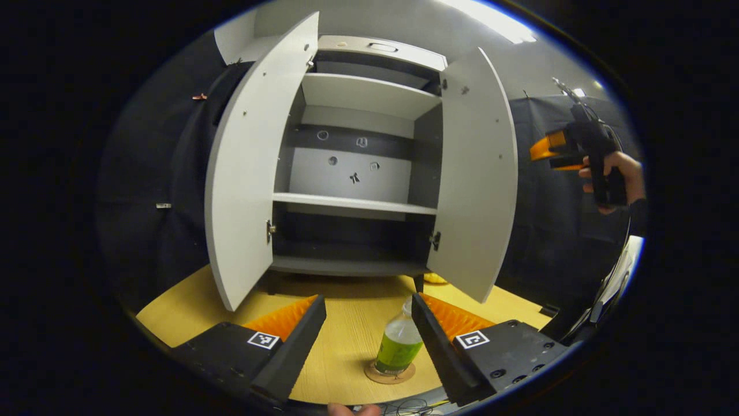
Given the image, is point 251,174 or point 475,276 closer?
point 251,174

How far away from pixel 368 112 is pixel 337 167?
31.2 cm

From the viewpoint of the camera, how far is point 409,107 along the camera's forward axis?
62.2 centimetres

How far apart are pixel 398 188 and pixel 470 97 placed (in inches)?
19.85

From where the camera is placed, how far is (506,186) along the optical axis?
282 mm

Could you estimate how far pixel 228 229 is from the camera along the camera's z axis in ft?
0.677

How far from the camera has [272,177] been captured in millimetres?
394

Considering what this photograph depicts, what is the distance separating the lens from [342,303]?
45.9 cm

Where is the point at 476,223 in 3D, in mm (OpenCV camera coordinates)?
(240, 31, 365)

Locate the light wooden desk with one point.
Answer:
[190,303]

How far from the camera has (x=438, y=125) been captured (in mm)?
546

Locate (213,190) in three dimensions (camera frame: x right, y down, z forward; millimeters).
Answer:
(-184, -27, 160)

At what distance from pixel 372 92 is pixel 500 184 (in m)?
0.547

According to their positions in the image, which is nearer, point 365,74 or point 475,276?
point 475,276

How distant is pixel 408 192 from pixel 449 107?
0.429 meters

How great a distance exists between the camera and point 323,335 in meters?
0.311

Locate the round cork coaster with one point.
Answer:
[398,379]

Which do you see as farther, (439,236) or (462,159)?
(439,236)

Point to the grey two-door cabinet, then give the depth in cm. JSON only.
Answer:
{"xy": [358, 173], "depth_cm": 72.2}

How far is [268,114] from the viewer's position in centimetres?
27.4
